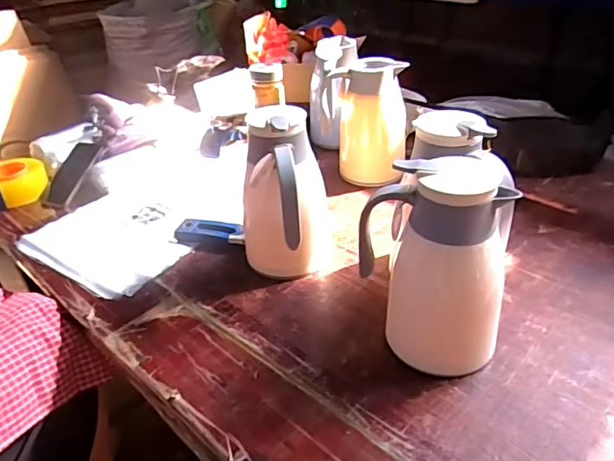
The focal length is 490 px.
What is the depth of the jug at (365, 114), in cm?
98.7
